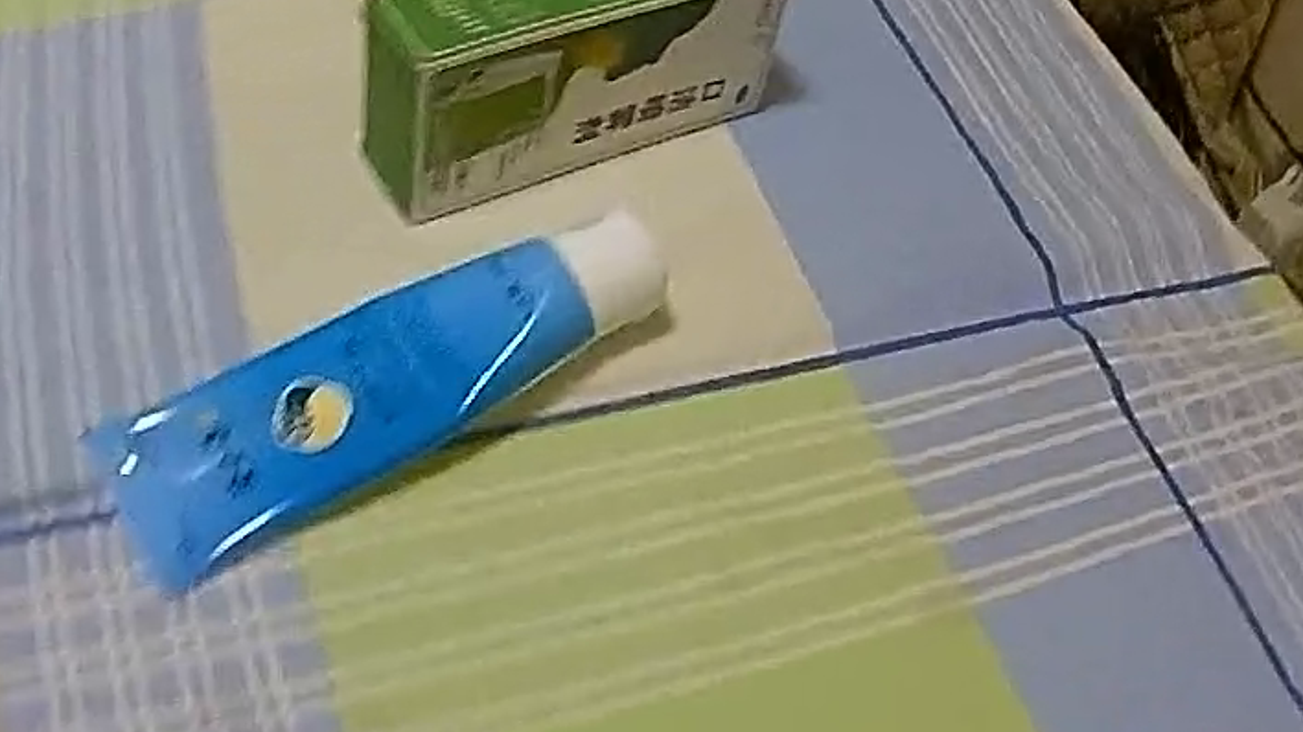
[request] Can you estimate how long the blue tube near (230, 462) is?
[reply] Around 139 mm.
